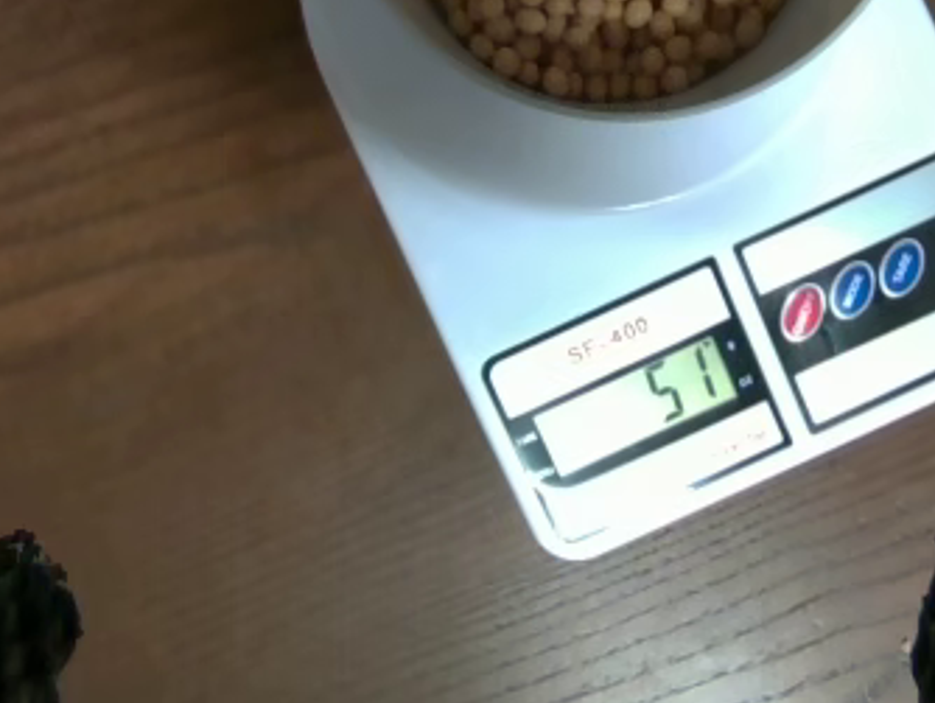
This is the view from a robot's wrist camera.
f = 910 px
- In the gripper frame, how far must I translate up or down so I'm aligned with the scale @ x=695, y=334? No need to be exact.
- 0.05 metres down
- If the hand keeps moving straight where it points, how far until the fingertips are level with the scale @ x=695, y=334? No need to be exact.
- ~0.14 metres
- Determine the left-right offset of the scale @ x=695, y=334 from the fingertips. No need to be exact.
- 0.05 metres right
